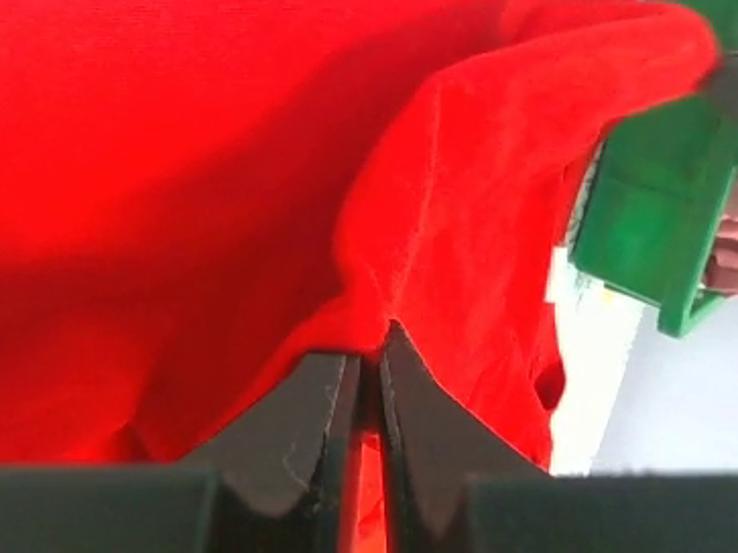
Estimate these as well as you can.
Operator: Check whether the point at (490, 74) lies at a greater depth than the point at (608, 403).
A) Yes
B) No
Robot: B
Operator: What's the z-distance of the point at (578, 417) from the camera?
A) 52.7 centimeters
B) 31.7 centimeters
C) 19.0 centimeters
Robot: A
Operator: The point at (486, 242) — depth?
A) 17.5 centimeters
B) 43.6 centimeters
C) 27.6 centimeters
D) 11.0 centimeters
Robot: C
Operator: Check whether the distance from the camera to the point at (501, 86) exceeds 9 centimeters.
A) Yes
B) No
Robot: A
